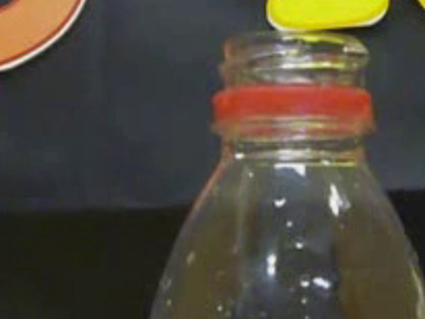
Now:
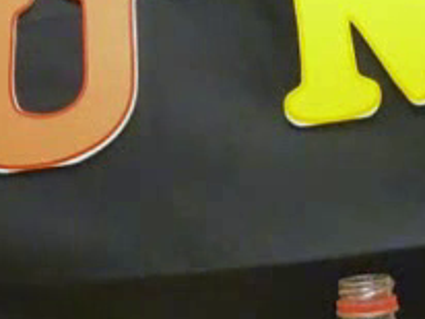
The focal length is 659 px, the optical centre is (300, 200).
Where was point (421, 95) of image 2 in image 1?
out of view
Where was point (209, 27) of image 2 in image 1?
out of view
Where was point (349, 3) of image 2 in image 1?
out of view
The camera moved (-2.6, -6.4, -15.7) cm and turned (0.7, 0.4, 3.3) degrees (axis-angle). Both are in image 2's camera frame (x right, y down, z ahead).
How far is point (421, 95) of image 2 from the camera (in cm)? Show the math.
Match in image 1: out of view, so can't triangulate
Depth by eye ≈ 68.9 cm
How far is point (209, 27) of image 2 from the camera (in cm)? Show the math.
Match in image 1: out of view, so can't triangulate
Depth by eye ≈ 70.9 cm
